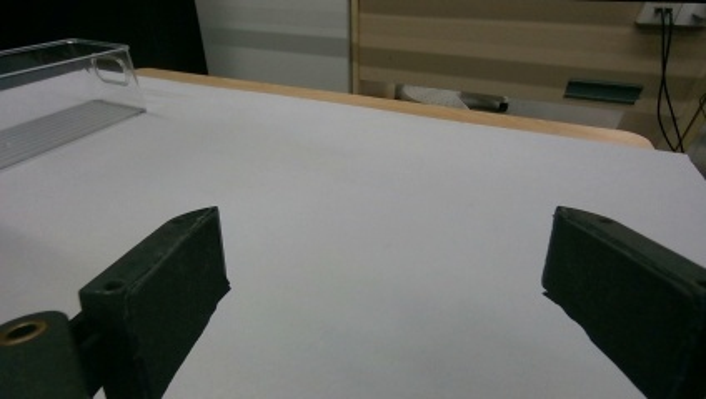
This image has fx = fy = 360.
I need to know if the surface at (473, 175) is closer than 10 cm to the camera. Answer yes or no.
No.
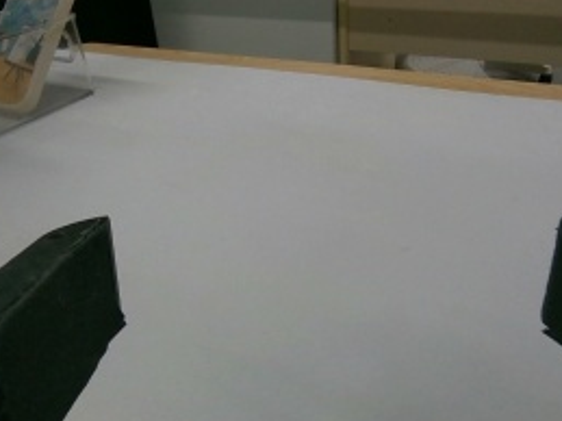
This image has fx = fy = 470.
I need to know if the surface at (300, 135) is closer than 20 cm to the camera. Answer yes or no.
No.
